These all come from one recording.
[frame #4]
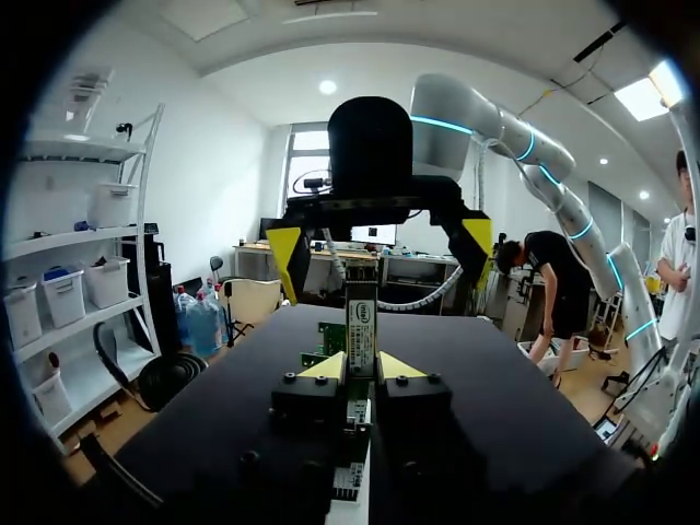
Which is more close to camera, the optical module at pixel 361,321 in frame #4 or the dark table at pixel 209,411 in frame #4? the optical module
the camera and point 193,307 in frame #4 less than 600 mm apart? No.
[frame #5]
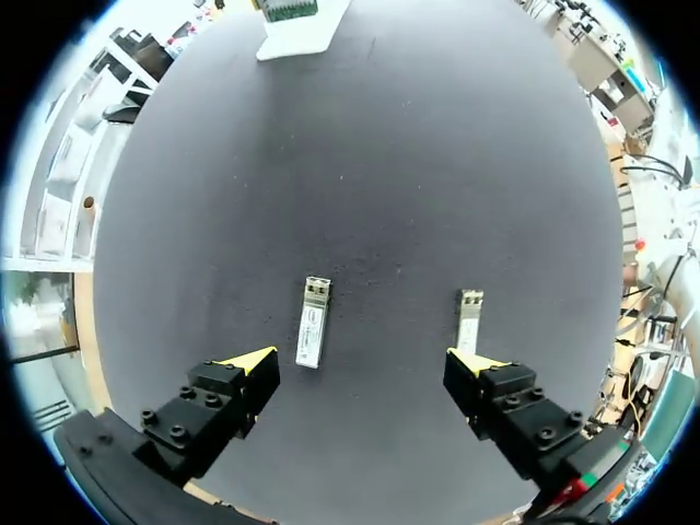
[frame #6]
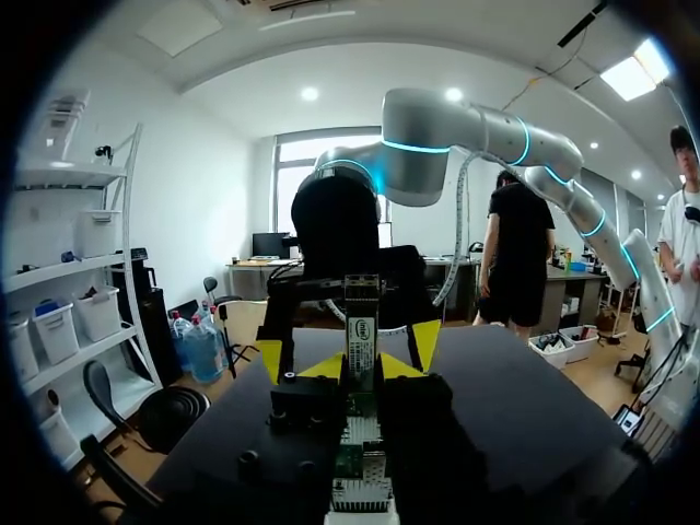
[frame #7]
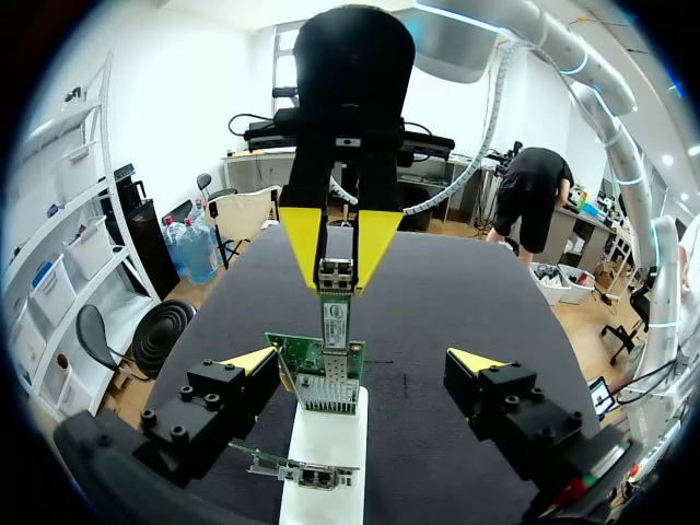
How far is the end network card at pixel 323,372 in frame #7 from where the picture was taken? Looks like 159 mm.
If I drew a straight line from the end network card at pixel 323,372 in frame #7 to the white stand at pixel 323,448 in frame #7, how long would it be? approx 111 mm
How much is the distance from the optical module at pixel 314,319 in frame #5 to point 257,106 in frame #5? That's roughly 183 mm.
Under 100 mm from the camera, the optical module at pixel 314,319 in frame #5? No.
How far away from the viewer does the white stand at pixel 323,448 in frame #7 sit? 181 mm from the camera.
